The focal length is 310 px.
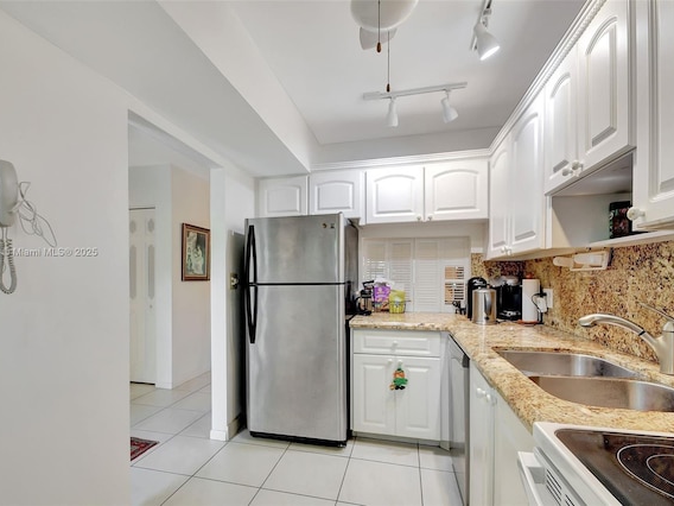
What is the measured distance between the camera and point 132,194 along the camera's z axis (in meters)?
3.51

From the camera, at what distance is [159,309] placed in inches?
134

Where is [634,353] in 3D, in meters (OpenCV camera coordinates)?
(1.31, 0.44, 1.44)

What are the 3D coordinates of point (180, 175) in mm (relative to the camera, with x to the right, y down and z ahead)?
(-1812, -898, 3570)

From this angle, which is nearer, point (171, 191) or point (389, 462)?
point (389, 462)

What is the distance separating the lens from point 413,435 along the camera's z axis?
7.47 ft

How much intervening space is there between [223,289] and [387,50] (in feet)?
6.36

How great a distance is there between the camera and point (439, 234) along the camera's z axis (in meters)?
2.91

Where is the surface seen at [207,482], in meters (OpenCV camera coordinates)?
(-0.80, 1.40, 1.89)

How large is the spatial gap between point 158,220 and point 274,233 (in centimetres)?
187

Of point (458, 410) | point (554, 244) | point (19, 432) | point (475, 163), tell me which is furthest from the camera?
point (475, 163)

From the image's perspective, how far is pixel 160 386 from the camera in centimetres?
343

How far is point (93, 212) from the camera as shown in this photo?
4.33 feet

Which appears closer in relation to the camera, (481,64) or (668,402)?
(668,402)

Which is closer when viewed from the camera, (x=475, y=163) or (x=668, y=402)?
(x=668, y=402)

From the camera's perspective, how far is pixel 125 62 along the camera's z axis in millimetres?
1255

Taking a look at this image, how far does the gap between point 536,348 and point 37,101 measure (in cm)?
235

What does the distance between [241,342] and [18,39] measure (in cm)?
218

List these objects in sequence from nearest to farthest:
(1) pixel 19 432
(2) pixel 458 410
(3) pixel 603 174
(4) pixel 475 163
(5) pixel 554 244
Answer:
(1) pixel 19 432 < (3) pixel 603 174 < (5) pixel 554 244 < (2) pixel 458 410 < (4) pixel 475 163

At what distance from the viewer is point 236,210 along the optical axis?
2.56m

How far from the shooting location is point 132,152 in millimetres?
3086

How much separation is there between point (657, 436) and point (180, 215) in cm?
388

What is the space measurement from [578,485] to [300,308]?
1.88 m
